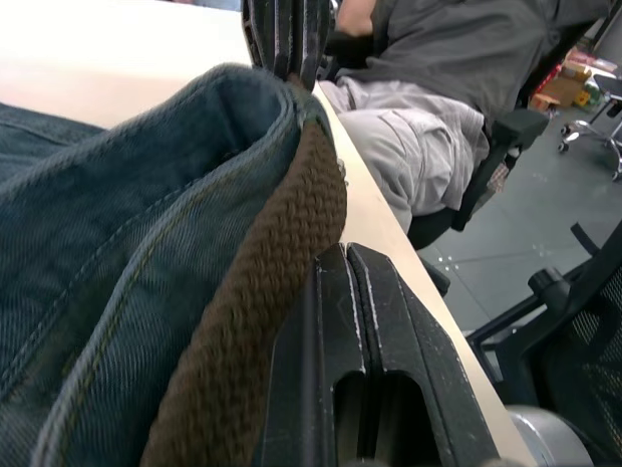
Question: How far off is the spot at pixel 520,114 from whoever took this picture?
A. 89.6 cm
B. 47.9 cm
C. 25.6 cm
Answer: A.

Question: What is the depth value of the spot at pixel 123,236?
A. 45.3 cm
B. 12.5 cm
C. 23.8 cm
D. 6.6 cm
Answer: B.

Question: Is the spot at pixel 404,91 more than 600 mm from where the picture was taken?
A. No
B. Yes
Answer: B.

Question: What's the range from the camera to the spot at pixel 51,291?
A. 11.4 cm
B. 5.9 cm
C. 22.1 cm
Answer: A.

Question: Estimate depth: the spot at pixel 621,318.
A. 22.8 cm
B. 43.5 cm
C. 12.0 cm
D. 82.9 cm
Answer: B.

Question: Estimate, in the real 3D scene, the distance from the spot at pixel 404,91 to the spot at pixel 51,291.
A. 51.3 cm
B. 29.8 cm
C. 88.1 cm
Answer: C.

